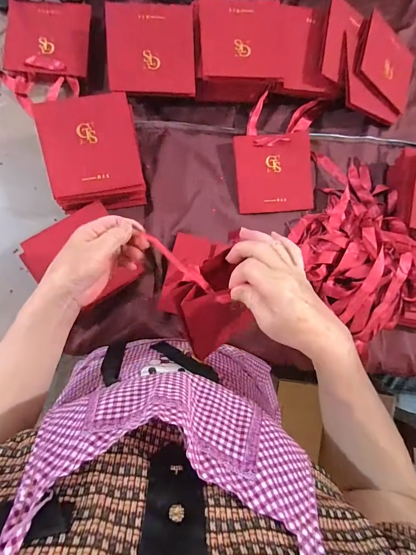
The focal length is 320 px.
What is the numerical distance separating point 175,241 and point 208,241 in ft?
0.194

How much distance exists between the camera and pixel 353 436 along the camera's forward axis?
340 mm

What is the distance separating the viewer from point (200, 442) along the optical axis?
243 millimetres

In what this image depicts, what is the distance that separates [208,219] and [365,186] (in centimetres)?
31.0

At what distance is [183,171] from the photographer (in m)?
0.586

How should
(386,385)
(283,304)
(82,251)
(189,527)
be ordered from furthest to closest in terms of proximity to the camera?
(386,385) > (82,251) > (283,304) > (189,527)

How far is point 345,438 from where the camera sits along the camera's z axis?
0.345 meters

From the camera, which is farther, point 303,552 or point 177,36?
point 177,36

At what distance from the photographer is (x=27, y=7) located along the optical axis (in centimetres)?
56.3

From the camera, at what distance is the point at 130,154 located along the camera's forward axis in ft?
1.669

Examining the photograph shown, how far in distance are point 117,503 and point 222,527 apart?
0.067 meters

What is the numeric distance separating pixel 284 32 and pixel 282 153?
0.202 metres

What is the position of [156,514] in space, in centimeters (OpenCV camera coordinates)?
(-3.2, 14.7, 19.8)

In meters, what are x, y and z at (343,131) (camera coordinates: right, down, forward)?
(0.268, -0.289, 0.632)

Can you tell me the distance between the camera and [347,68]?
22.20 inches

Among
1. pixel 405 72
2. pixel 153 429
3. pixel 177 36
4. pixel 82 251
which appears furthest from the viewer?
pixel 405 72

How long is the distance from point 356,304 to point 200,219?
0.995ft

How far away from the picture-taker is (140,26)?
0.517 metres

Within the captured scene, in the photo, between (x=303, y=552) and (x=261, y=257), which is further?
(x=261, y=257)

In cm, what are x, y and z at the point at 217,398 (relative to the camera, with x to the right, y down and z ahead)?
(0.9, 11.2, 29.7)

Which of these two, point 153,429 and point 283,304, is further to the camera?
point 283,304

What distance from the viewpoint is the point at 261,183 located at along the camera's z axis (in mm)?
592

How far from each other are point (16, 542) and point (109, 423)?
0.254ft
